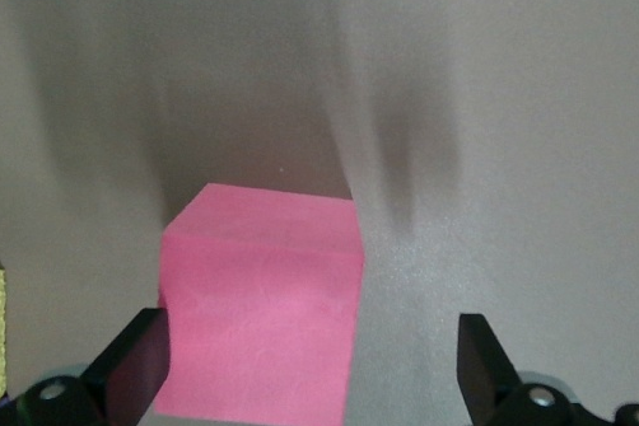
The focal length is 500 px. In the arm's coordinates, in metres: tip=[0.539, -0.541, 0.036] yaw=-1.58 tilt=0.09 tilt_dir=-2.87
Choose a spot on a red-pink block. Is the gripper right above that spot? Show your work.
Red-pink block: pixel (262, 304)
Spot straight below the gripper: (314, 337)
Gap right in the image ≈ -0.014 m
Gap up in the image ≈ 0.021 m
Image right, in the arm's axes = (cos(yaw), sin(yaw)) = (cos(-1.58), sin(-1.58)) = (-0.009, -1.000)
Image up, in the arm's axes = (-sin(yaw), cos(yaw)) = (1.000, -0.009)
Move = gap right · image right + gap up · image up = -0.014 · (-0.009, -1.000) + 0.021 · (1.000, -0.009) = (0.021, 0.014) m
Target = tip + move = (0.539, -0.541) + (0.021, 0.014) = (0.560, -0.527) m
Distance to move = √(0.021² + 0.014²) = 0.025 m
Lined up (within 0.02 m)? 0.025 ≥ 0.02, so no
